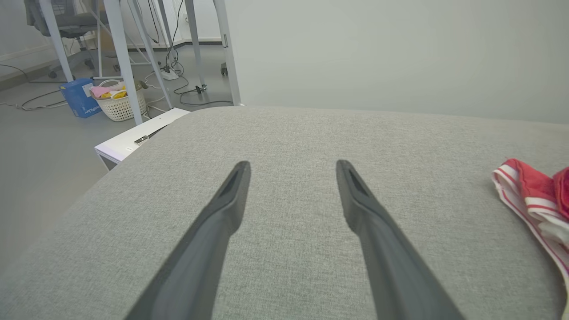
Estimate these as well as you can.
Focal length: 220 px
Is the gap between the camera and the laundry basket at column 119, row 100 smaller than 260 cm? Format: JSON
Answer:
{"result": true}
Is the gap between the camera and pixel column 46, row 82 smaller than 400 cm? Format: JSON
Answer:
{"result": true}
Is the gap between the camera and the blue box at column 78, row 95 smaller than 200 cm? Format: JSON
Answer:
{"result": true}
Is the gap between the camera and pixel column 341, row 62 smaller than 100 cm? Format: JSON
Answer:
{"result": true}
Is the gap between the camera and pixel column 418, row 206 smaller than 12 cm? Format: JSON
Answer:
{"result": false}
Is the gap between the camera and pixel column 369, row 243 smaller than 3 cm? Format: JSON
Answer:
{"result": false}
